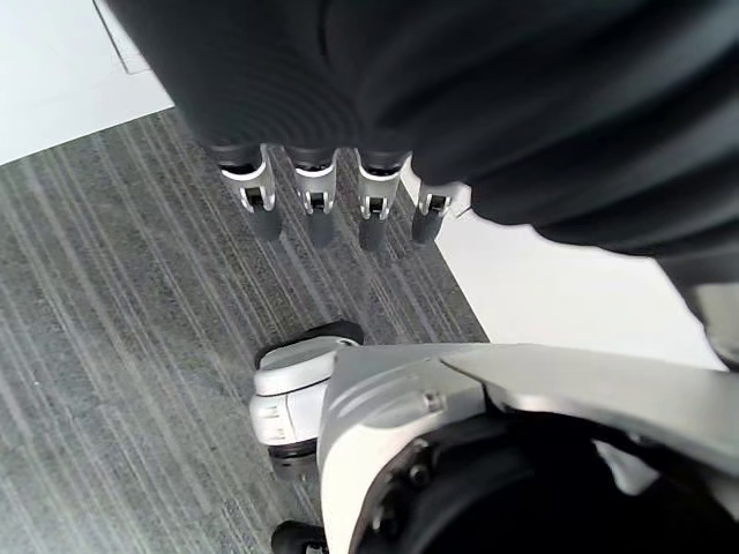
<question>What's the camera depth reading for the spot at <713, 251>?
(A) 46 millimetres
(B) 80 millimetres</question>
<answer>B</answer>
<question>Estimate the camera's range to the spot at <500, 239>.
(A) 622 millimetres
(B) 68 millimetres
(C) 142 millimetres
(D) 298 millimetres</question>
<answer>A</answer>
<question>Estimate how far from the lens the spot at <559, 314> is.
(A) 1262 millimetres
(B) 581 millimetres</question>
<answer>B</answer>
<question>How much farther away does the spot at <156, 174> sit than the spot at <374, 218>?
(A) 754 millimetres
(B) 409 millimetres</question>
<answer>B</answer>
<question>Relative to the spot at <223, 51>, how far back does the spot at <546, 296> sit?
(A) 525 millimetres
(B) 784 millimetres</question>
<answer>A</answer>
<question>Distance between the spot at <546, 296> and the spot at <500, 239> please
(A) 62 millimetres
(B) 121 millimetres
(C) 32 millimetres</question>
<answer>B</answer>
